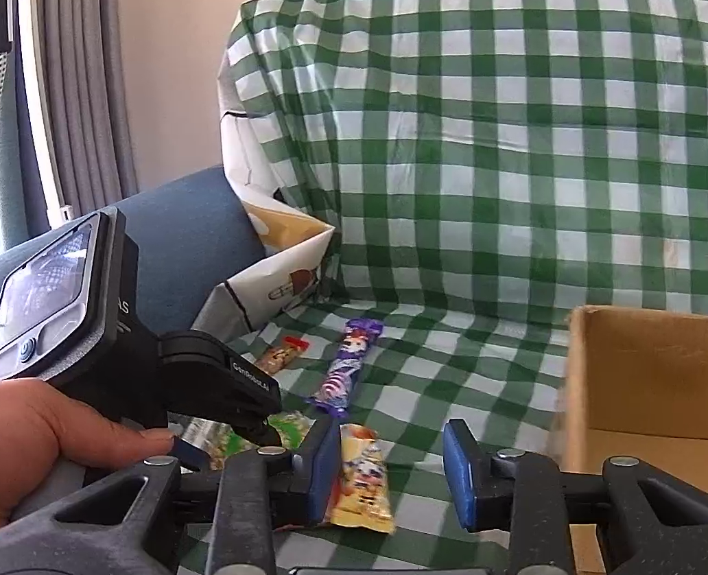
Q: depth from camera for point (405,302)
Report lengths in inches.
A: Somewhere near 23.6 inches.
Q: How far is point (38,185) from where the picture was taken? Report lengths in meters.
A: Point (38,185) sits about 0.701 meters away.
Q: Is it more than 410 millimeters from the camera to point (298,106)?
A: yes
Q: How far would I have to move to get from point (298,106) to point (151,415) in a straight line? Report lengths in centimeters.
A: My estimate is 42.5 centimeters.
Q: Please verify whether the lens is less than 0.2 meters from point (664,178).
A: no
